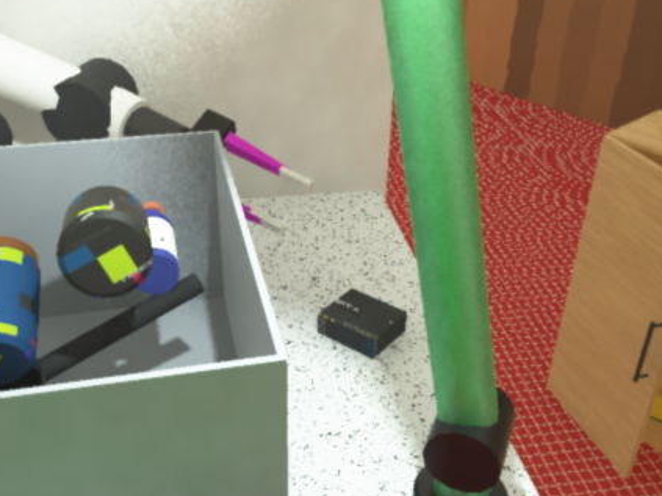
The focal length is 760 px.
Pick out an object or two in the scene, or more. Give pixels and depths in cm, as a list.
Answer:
- jar [105, 243]: 61.6 cm

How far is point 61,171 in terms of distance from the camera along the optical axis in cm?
80.6

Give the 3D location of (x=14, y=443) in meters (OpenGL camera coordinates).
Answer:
(-0.203, -0.126, -0.481)

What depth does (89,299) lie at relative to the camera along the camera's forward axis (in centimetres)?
89.4

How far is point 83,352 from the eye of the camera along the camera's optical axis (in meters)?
0.692

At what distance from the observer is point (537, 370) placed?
219.6 cm

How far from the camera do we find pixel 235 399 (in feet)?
1.662

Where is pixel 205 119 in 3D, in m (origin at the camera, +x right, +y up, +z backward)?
(-0.157, 0.162, -0.954)

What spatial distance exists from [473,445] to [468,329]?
0.318ft

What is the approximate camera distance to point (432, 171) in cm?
48.5

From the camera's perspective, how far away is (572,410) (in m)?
2.026

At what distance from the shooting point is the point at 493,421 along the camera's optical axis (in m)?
0.587
